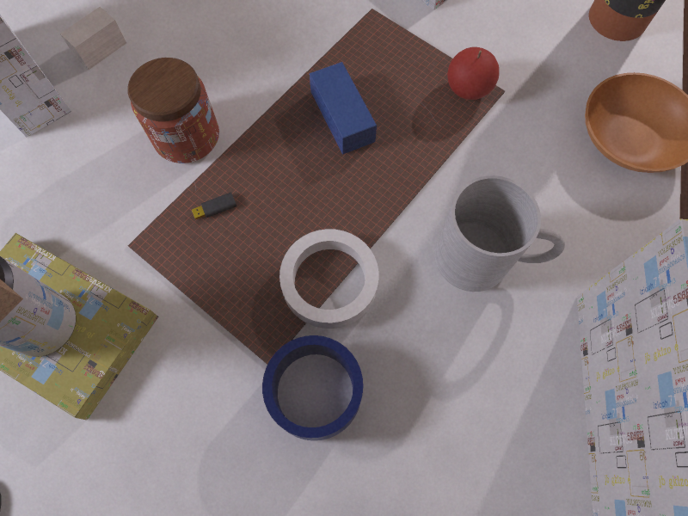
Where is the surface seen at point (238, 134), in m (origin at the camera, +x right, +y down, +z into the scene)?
(-0.127, -0.149, 0.671)

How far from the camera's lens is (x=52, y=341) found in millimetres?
528

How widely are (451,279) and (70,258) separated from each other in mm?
418

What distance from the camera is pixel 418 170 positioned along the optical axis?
650 mm

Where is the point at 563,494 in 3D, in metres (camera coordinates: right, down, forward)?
(0.209, 0.224, 0.529)

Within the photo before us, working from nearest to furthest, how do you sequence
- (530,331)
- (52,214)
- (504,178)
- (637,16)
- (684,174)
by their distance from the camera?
1. (504,178)
2. (530,331)
3. (52,214)
4. (637,16)
5. (684,174)

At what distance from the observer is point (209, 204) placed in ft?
2.050

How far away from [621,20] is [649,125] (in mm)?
140

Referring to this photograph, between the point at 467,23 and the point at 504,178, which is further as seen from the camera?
the point at 467,23

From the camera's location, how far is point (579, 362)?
0.573 m

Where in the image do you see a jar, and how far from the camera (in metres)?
[174, 109], 0.568 metres

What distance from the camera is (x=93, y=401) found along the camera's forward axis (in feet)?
1.785

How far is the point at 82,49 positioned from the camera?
2.223ft

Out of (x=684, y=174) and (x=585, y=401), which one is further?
(x=684, y=174)

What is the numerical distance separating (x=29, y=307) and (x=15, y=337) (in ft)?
0.106

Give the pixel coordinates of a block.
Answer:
[342,107]

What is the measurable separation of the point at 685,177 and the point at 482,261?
1283 mm

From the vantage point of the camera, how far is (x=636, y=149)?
2.165 feet

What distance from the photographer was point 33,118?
0.655 metres

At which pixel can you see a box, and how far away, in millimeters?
(90, 340), 553 millimeters
